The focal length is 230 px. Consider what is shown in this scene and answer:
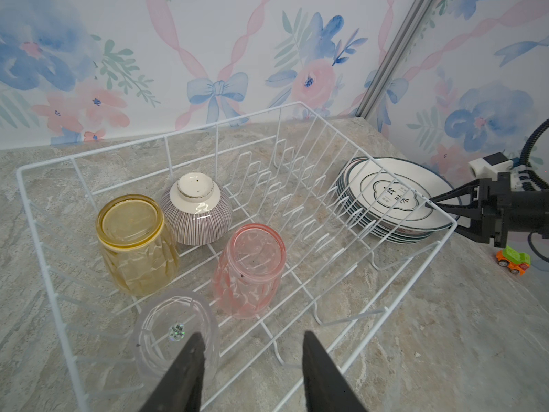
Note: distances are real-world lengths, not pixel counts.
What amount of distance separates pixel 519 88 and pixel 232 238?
661 millimetres

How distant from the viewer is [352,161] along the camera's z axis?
0.512 metres

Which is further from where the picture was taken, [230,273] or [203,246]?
[203,246]

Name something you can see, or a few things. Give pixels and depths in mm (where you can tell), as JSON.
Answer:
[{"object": "white wire dish rack", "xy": [165, 139]}, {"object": "ribbed purplish bowl", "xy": [195, 210], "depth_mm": 298}, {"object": "upturned yellow tumbler", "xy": [137, 245], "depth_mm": 210}, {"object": "pink tumbler", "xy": [250, 271], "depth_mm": 225}, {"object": "clear tumbler", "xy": [174, 331]}]

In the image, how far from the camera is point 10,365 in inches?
8.19

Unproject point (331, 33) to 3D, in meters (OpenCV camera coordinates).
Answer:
(0.129, -0.377, 0.568)

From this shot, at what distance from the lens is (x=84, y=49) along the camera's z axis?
35.0 cm

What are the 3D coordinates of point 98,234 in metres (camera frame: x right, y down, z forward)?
(-0.167, 0.025, 0.203)

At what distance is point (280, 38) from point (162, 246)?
48.7cm

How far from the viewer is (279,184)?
48.0cm

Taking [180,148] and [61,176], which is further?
[180,148]

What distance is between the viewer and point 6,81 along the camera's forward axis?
32.3cm

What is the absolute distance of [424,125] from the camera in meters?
0.683

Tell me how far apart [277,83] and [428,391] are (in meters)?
0.605

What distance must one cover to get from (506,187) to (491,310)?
0.671ft

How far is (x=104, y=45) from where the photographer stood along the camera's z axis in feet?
1.181

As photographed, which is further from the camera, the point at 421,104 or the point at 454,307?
the point at 421,104

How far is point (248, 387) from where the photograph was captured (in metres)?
0.259
